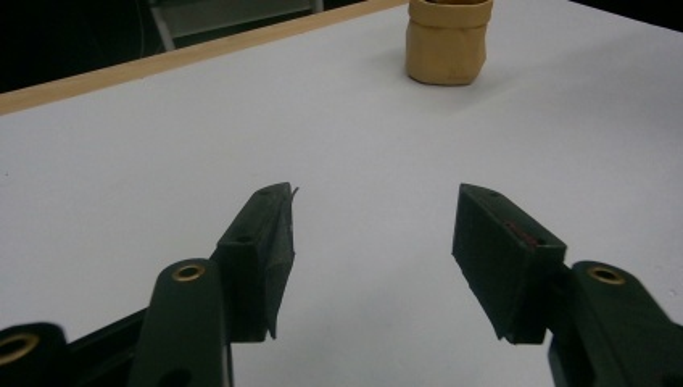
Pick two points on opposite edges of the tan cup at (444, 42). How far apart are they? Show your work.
True span ≈ 7.3 cm
Edges: (406, 42), (484, 42)
Span in pixels = 484 − 406 = 78 px
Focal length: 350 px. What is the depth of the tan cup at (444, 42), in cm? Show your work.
Depth = focal length × true span ÷ span in pixels = 350 × 7.3 ÷ 78 = 32.8 cm
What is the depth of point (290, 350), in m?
0.18
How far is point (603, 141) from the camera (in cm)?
29.5
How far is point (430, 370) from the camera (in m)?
0.17
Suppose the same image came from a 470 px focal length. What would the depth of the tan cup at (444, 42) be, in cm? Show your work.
Depth = focal length × true span ÷ span in pixels = 470 × 7.3 ÷ 78 = 44.0 cm
